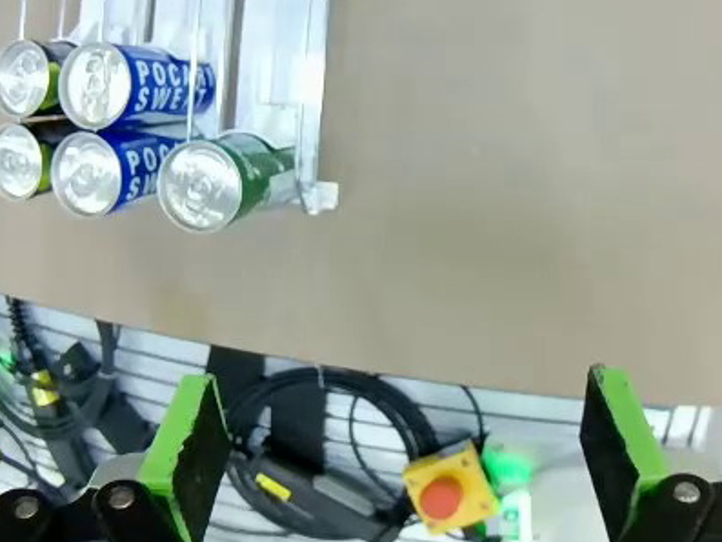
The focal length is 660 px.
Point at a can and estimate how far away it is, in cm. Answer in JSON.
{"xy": [211, 180], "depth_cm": 35.1}
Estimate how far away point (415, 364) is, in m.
0.503
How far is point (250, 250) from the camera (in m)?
0.504
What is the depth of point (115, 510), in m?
0.082
